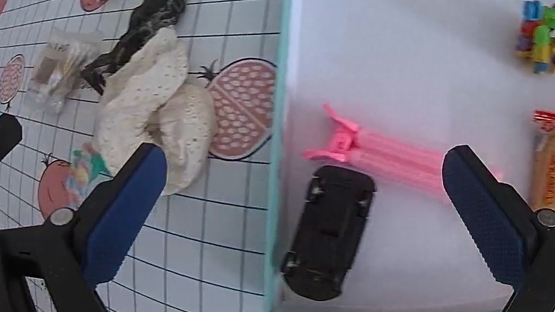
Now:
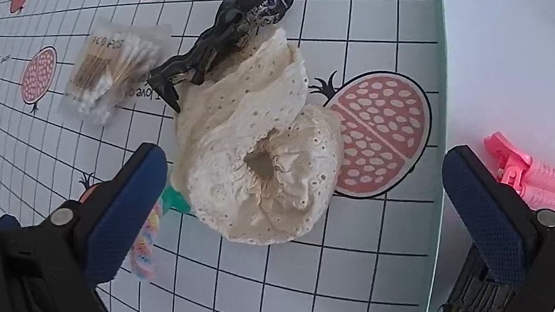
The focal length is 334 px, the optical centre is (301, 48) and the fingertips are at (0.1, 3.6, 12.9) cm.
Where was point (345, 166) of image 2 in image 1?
[219, 134]
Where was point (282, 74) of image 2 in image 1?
[158, 60]
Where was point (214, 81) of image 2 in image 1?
[120, 70]
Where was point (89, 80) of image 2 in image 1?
[45, 77]
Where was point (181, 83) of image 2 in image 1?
[105, 74]
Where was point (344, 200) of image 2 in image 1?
[219, 162]
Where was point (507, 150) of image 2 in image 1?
[335, 118]
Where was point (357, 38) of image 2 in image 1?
[234, 32]
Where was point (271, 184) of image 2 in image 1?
[162, 146]
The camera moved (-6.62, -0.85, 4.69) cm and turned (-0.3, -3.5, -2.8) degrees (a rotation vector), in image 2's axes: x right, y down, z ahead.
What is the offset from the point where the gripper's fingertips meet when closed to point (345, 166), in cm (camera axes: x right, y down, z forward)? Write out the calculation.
Same point in image 1: (219, 134)
Lens distortion: small
Corrected for the turn = (219, 134) rotated by (0.3, 3.5, 2.8) degrees = (236, 127)
Disparity in x = 236 - 345 = -109 px
Pixels from centre = 236 - 301 = -65 px
Depth = (focal length * move right - pixels from centre * move ahead) / disparity = (334 * (-6.62) - (-65) * 4.69) / (-109) = (-2211.08 - (-304.85)) / (-109) = -1906.23 / (-109) = 17.5 cm
Right of the camera ~ 2.4 cm
Down from the camera ~ 6.5 cm
From the fingertips = (right, down, depth) - fingertips = (2.4, 6.5, 17.5) - (0.1, 3.6, 12.9) = (2.3, 2.9, 4.6) cm
Is that point where the fingertips would close? no
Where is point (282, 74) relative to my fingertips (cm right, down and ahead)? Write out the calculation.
Same point in image 1: (158, 60)
Lens distortion: too large to triangulate
Depth ~ 14.7 cm
Right of the camera = (x - centre x) * depth / focal length = (282 - 301) * 14.7 / 334 = -0.8 cm
Down from the camera = (y - centre y) * depth / focal length = (74 - 48) * 14.7 / 334 = 1.1 cm
From the fingertips = (right, down, depth) - fingertips = (-0.8, 1.1, 14.7) - (0.1, 3.6, 12.9) = (-0.9, -2.5, 1.8) cm
Is that point where the fingertips would close? no
